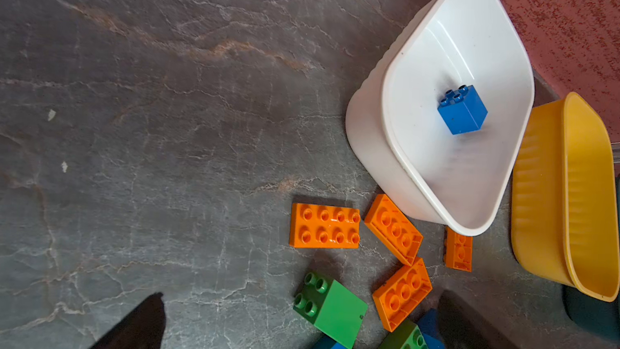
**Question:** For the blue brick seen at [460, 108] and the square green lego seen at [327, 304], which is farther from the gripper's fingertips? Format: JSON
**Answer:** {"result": "blue brick"}

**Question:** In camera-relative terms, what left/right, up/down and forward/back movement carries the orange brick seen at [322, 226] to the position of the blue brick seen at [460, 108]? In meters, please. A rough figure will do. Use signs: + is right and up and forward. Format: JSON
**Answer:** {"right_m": 0.16, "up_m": 0.10, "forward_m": 0.08}

